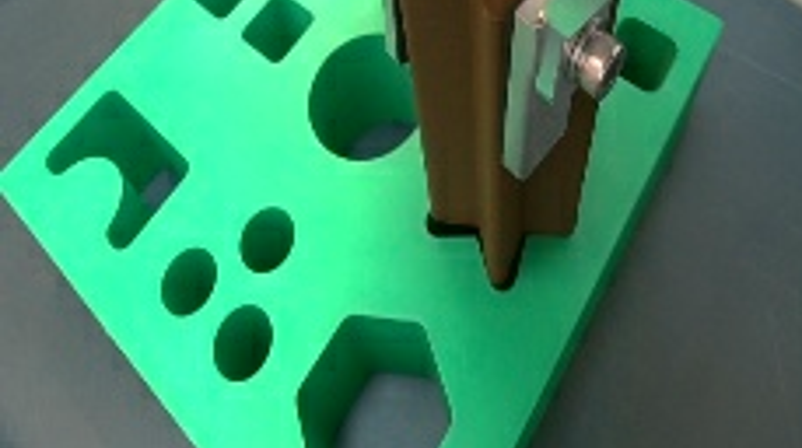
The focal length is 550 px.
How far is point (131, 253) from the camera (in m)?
0.22
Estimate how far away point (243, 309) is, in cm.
20.4
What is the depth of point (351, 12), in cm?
25.7
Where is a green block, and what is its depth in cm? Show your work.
Position in the image: (211, 194)
Edge pixels: (71, 99), (572, 350)
Size in the image = sqrt((572 - 71)^2 + (350 - 99)^2) = 560 px
True size ≈ 23.7 cm
Depth = focal length * true size / size in the image = 550 * 23.7 / 560 = 23.3 cm
